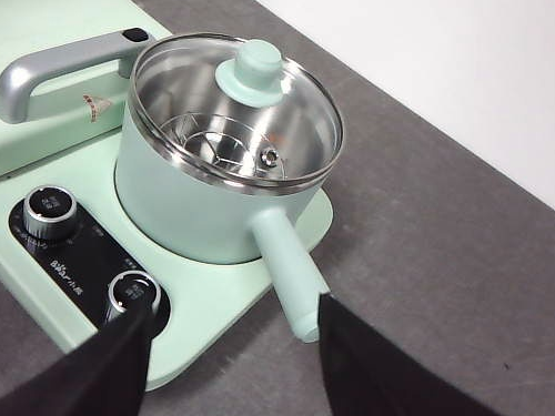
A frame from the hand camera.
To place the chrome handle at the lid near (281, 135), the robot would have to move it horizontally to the right in the image.
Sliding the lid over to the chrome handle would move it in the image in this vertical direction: up.
